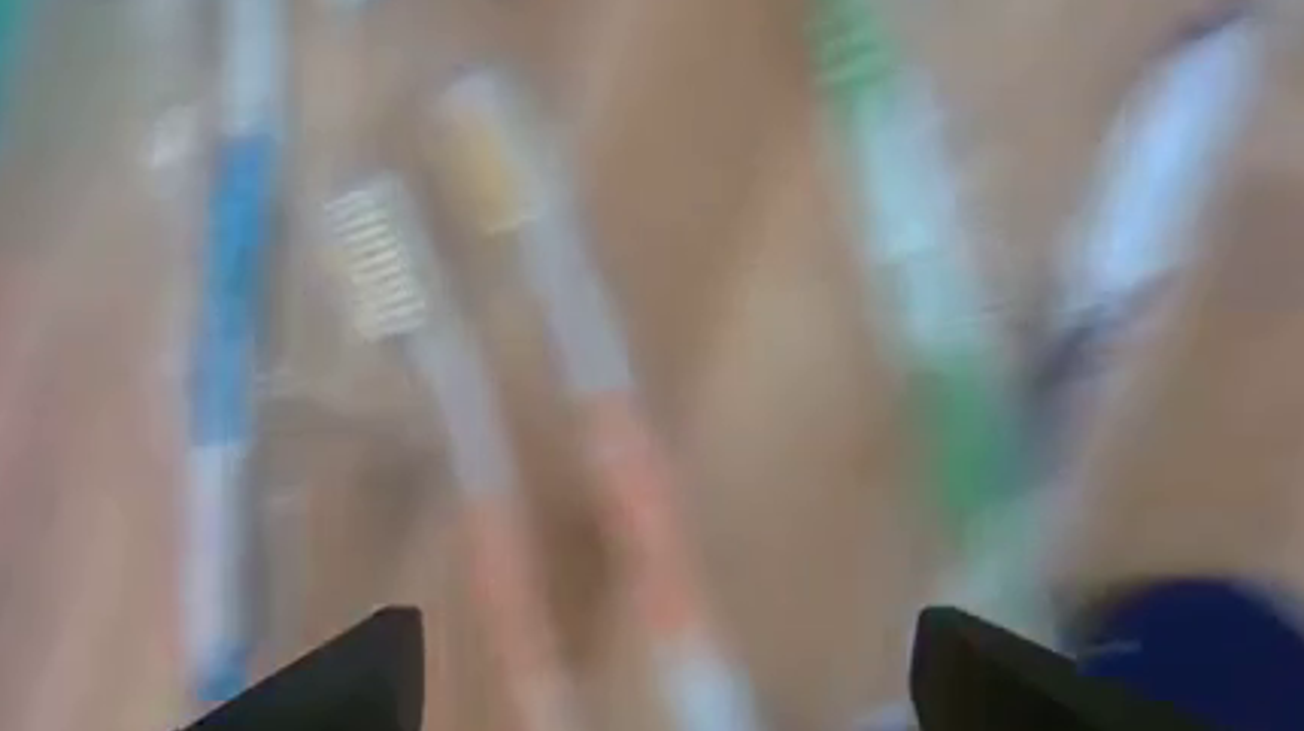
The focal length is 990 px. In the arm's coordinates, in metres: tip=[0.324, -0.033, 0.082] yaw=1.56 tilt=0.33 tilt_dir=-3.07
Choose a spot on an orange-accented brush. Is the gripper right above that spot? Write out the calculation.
Orange-accented brush: at (638, 495)
Where the gripper would land: (662, 563)
Offset right in the image ≈ -0.004 m
Offset up in the image ≈ 0.014 m
Image right, in the arm's axes = (cos(yaw), sin(yaw)) = (cos(1.56), sin(1.56)) = (0.011, 1.000)
Image up, in the arm's axes = (-sin(yaw), cos(yaw)) = (-1.000, 0.011)
Move = offset right × image right + offset up × image up = -0.004 × (0.011, 1.000) + 0.014 × (-1.000, 0.011) = (-0.014, -0.004) m
Target = tip + move = (0.324, -0.033) + (-0.014, -0.004) = (0.310, -0.037) m
Distance to move = √((-0.014)² + (-0.004)²) = 0.015 m
Lined up (within 0.02 m)? 0.015 < 0.02, so yes
